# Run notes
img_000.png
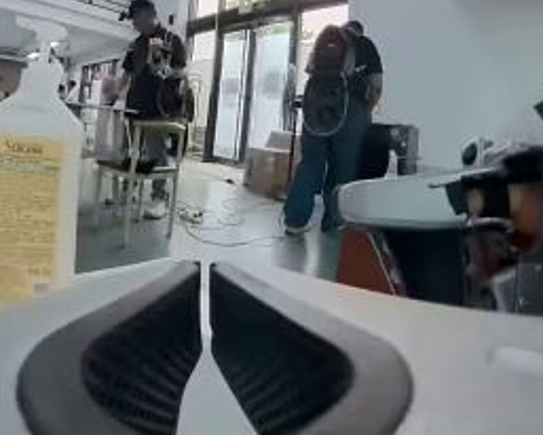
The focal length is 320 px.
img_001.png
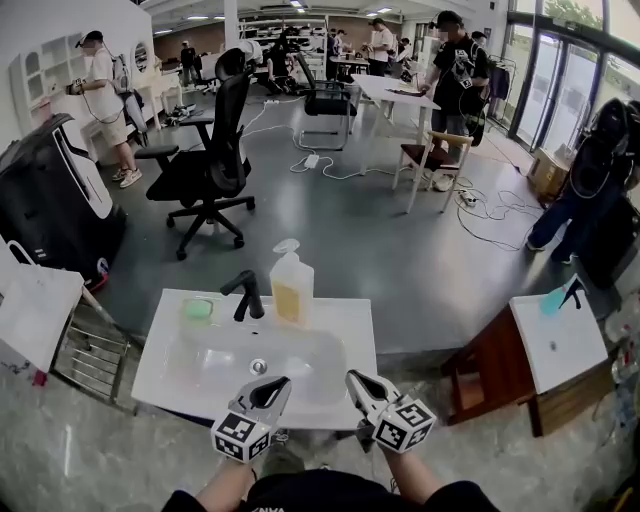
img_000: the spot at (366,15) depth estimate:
3.3 m
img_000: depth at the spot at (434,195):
0.2 m
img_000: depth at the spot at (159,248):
1.7 m
